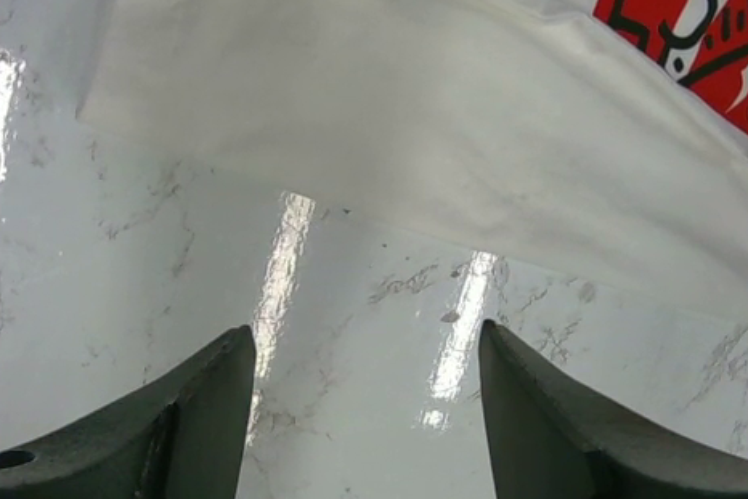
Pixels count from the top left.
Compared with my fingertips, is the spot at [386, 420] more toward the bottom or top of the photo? bottom
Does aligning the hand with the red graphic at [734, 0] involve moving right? yes
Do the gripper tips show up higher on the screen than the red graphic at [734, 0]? no
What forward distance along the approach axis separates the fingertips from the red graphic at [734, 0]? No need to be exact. 26 cm
